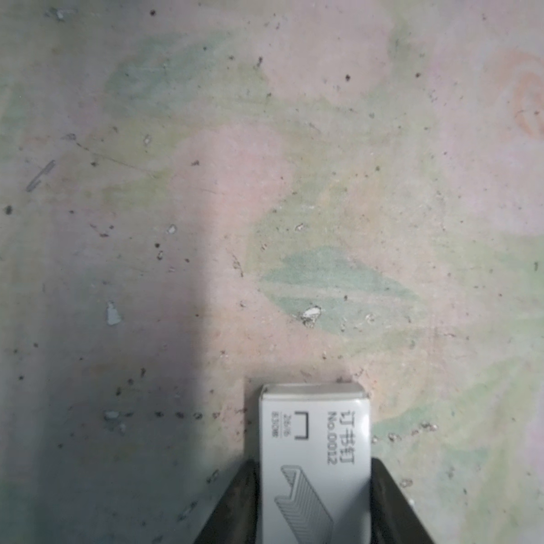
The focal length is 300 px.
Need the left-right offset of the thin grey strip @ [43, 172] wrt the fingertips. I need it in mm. left: 83
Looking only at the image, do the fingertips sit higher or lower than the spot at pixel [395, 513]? higher
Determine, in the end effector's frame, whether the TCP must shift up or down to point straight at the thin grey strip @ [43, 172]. up
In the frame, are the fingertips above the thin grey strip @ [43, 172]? no
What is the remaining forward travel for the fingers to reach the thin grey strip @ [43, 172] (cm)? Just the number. 4.3
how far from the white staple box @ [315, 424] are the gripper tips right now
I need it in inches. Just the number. 0.9
